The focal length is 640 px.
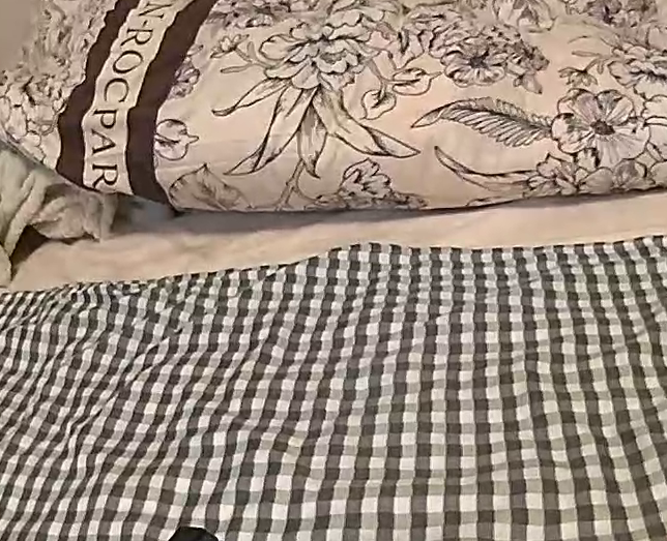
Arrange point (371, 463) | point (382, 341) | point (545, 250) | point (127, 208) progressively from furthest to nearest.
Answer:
point (127, 208) → point (545, 250) → point (382, 341) → point (371, 463)

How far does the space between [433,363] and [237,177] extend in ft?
0.948

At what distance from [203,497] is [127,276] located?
362 mm

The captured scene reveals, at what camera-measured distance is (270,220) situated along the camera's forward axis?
0.717 metres

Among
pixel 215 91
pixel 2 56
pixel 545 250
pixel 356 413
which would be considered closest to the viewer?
pixel 356 413

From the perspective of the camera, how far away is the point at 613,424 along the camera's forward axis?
361mm

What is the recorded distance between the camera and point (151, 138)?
625 mm

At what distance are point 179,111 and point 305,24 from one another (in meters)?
0.159

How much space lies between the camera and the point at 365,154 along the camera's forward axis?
1.946ft

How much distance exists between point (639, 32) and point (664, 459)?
0.553 m

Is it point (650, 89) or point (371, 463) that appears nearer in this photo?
point (371, 463)

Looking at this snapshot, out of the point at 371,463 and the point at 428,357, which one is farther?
the point at 428,357

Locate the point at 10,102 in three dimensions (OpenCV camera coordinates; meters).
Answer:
(-0.399, -0.208, 0.689)

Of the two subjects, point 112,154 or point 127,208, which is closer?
point 112,154

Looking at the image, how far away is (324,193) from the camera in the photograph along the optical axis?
624mm

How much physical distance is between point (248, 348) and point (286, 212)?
0.254 m

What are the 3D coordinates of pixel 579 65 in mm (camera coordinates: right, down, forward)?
(243, -220, 607)

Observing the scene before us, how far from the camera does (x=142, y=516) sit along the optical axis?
1.225 feet

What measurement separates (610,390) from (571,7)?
22.25 inches

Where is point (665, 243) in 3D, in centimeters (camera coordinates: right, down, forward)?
(28.7, -2.9, 50.7)

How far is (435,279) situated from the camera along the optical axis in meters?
0.539

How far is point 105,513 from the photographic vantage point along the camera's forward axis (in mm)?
381

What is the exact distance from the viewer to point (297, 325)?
521 mm
